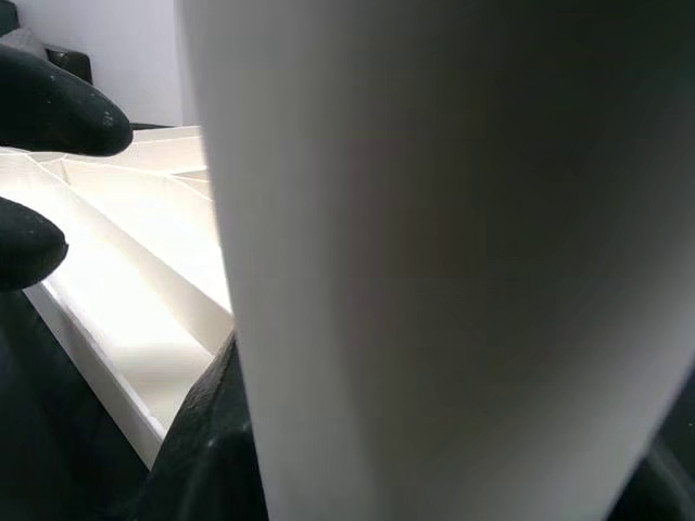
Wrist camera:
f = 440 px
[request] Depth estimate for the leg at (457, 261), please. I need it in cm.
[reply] 5.0
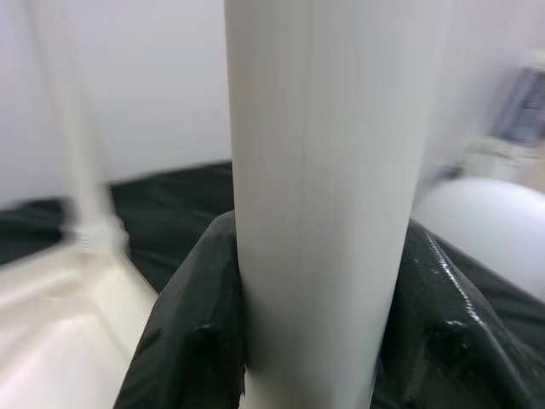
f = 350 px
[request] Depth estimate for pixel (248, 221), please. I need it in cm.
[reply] 6.0
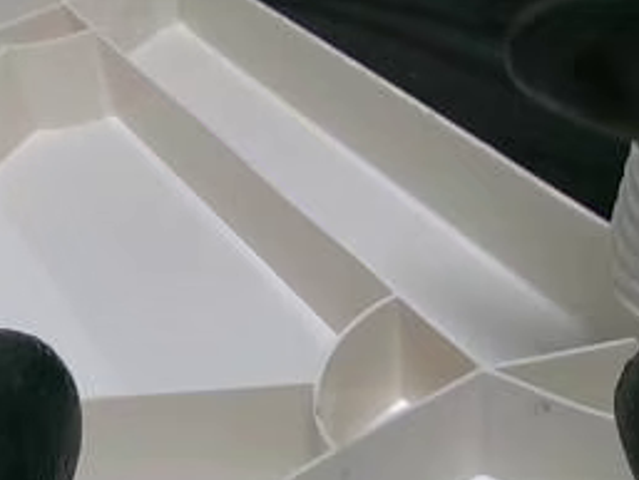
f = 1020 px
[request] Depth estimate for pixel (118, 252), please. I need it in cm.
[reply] 30.0
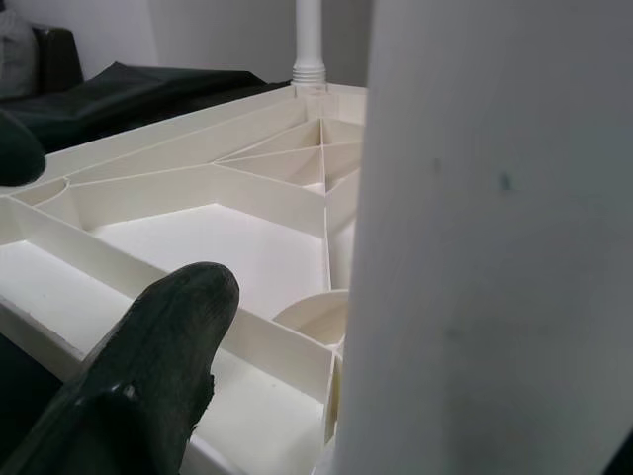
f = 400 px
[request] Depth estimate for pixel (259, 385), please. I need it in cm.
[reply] 14.8
